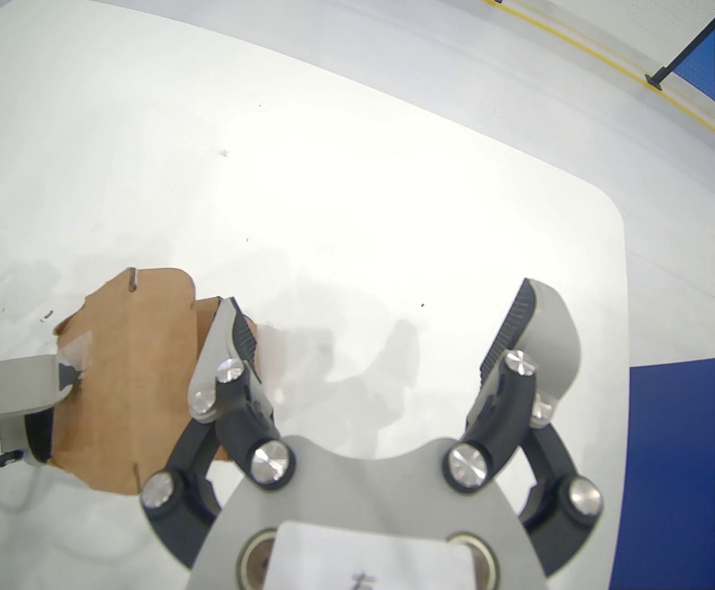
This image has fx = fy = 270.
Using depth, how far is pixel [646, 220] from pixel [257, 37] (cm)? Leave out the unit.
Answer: 233
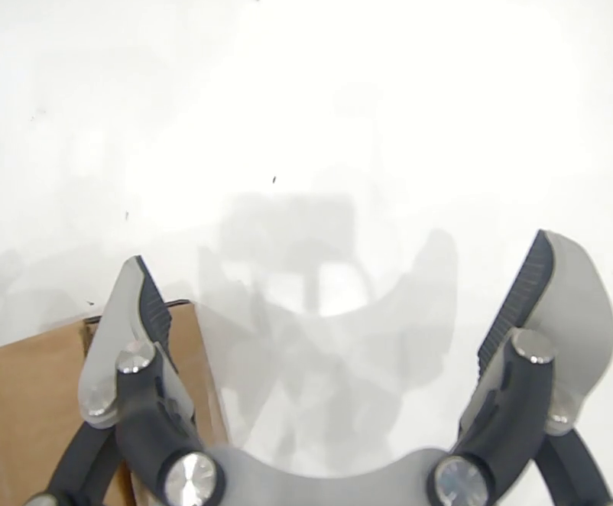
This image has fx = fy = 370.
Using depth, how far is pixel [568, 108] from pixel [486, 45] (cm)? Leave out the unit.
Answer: 6
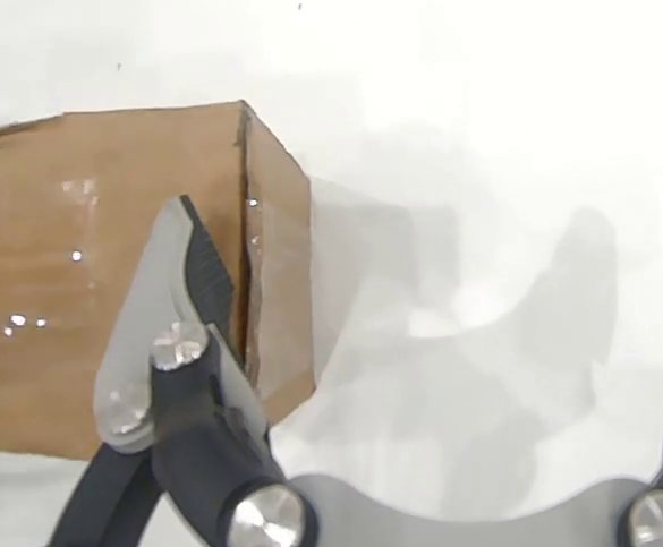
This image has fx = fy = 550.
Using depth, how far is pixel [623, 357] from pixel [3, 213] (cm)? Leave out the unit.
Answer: 20
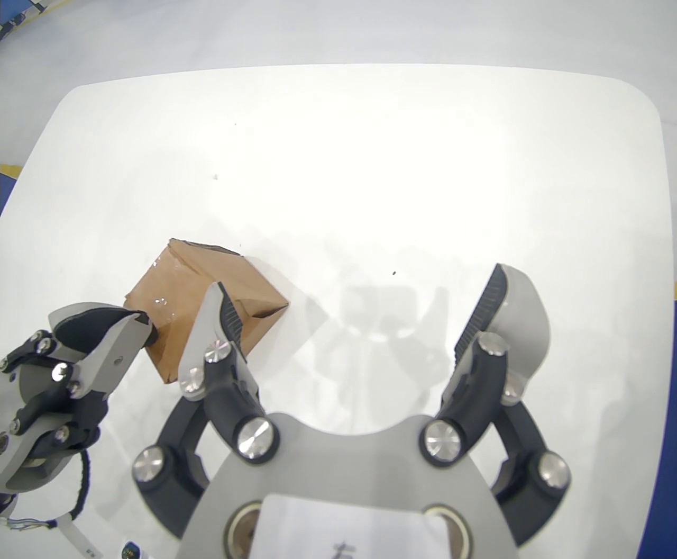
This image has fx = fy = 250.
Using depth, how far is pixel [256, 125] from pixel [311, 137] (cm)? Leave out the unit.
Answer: 9
